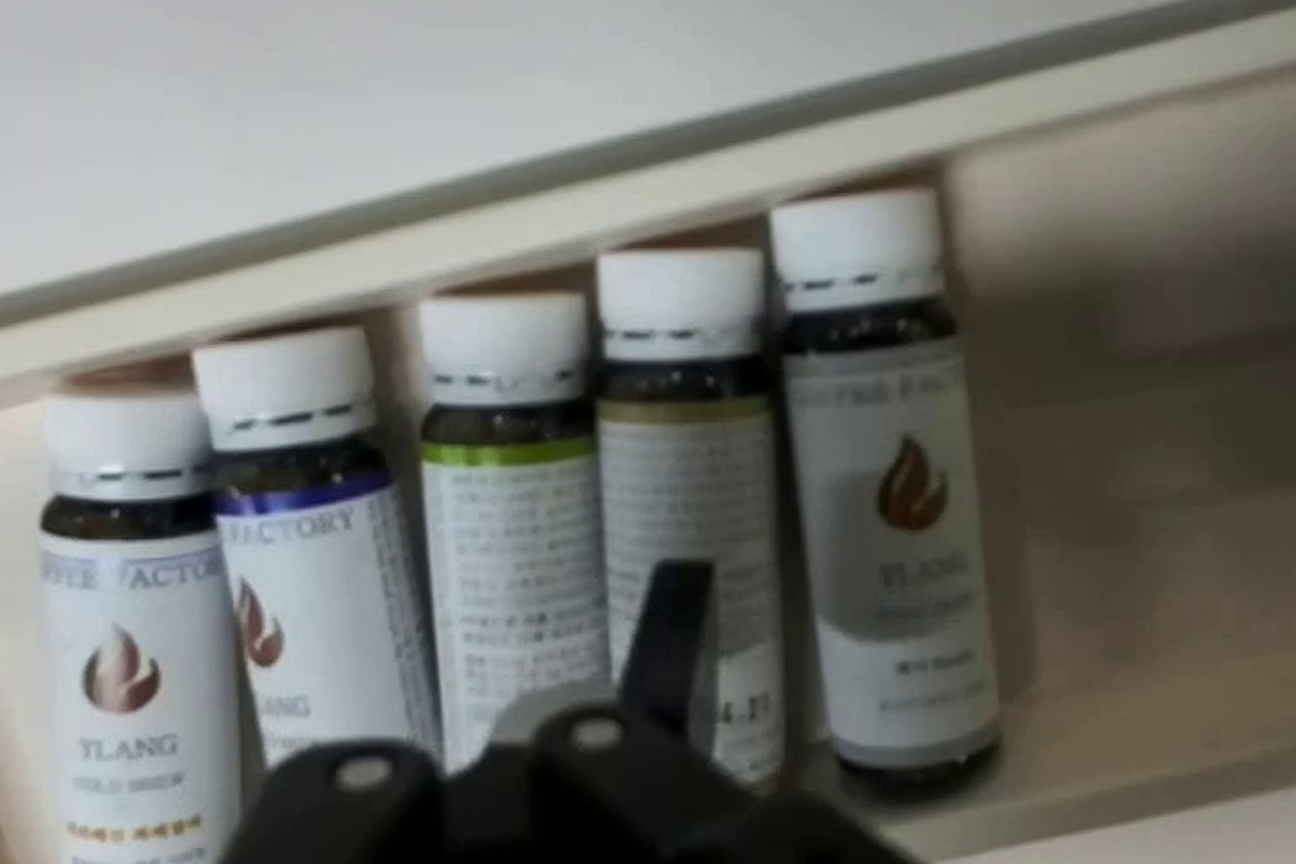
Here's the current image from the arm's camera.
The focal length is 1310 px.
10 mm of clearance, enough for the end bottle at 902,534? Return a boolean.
false
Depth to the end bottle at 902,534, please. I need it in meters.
about 0.172 m
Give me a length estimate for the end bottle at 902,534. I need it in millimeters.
about 79 mm
